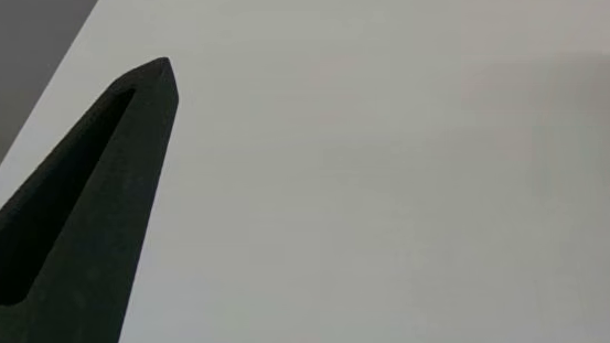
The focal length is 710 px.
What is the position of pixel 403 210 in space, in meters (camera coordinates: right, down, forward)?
(0.051, 0.020, 0.365)

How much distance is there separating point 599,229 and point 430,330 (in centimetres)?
10.0

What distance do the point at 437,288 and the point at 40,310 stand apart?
271mm

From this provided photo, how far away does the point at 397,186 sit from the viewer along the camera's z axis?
377 mm

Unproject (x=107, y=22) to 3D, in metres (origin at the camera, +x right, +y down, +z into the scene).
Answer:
(-0.140, -0.108, 0.529)

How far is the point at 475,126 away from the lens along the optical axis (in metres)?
0.40

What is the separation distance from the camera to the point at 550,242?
0.34 metres

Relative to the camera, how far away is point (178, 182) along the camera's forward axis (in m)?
0.40

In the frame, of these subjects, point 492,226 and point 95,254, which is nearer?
point 95,254

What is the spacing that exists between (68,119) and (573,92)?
1.001 ft

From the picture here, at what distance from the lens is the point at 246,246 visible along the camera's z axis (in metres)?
0.36

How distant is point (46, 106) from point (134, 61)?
2.43 inches

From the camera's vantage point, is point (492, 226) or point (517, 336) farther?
point (492, 226)

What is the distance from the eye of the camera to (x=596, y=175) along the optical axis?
36.1 cm

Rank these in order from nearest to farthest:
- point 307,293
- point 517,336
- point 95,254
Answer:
1. point 95,254
2. point 517,336
3. point 307,293

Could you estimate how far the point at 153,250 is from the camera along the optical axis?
37.1 cm

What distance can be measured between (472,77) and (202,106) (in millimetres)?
167

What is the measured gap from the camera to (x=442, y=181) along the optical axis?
37.5cm

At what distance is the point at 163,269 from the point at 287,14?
0.722ft

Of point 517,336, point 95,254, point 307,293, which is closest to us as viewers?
point 95,254

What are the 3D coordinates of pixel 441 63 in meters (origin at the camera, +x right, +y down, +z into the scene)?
(0.088, -0.069, 0.444)

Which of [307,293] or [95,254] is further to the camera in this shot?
[307,293]

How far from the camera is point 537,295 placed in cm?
31.8
